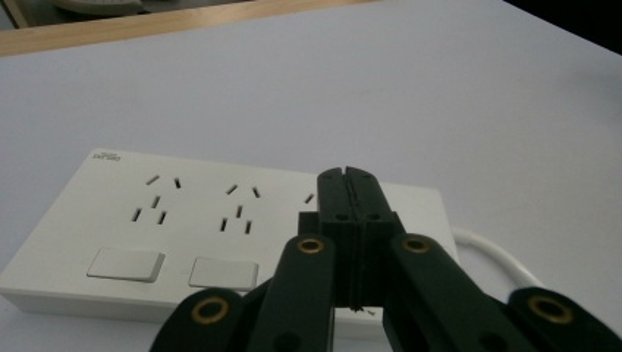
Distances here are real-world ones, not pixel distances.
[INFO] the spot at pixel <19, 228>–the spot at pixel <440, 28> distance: 48.8 cm
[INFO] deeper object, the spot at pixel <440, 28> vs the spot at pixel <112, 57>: the spot at pixel <440, 28>
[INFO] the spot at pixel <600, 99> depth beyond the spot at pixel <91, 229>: 20.9 cm
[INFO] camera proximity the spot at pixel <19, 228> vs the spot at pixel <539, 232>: the spot at pixel <19, 228>
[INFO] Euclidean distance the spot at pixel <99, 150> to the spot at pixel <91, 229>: 5.4 cm
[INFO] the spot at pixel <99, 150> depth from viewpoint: 18.3 cm
